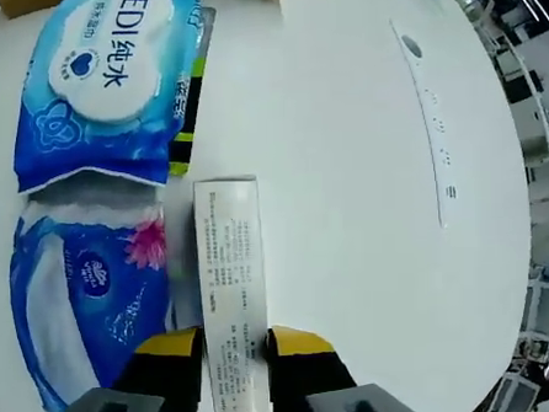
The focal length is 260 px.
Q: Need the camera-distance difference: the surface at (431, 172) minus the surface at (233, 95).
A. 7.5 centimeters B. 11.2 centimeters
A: A
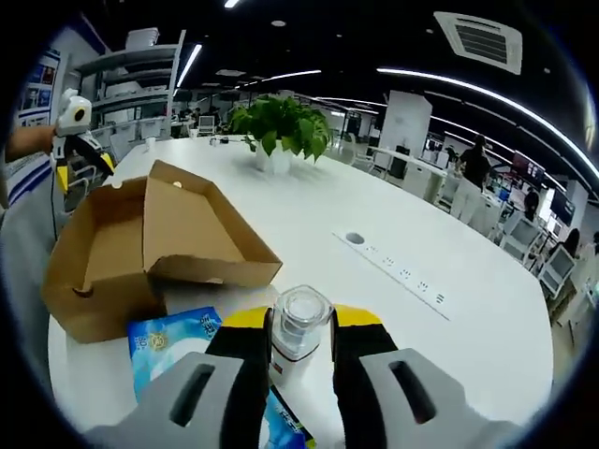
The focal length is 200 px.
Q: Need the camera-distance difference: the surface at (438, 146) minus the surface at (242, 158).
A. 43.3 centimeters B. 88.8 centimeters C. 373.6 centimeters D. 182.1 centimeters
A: C
